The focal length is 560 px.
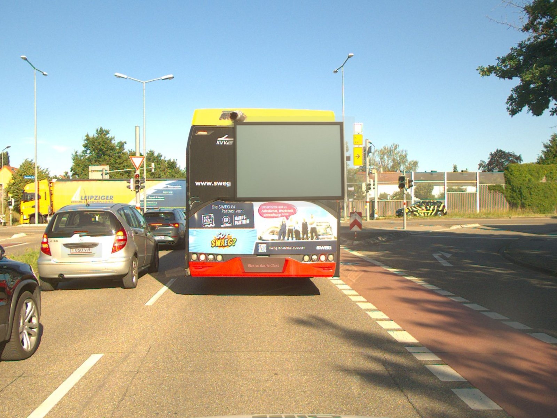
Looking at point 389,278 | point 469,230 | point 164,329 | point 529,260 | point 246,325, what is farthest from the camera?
point 469,230

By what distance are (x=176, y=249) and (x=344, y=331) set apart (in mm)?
13720

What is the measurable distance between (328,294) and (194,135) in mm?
3478

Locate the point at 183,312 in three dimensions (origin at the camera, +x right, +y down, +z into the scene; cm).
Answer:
(-138, 144, 812)

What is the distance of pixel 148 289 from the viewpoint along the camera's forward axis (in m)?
10.4

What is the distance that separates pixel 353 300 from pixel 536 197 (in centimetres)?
6311

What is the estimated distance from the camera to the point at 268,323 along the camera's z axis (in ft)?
24.8

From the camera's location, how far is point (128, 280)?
411 inches

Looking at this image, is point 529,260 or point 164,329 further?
point 529,260

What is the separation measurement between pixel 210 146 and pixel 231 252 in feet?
5.47

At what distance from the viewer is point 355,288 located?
10782mm

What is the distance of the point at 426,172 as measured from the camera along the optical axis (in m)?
65.3

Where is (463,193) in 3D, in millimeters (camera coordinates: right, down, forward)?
(21624, -1692, 66166)

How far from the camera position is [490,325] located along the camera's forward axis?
7.53 m

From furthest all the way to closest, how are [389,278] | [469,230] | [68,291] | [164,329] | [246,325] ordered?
[469,230] > [389,278] > [68,291] > [246,325] > [164,329]

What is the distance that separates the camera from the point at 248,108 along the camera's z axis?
29.9 ft

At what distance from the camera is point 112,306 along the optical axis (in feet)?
28.5

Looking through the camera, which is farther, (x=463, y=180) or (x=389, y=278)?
(x=463, y=180)

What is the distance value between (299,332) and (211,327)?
2.46 meters

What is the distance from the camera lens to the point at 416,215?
153ft

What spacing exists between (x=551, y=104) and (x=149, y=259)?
36.6 ft

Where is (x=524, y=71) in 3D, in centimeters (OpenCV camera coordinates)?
(613, -327, 1413)

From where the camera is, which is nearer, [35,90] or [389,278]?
[389,278]
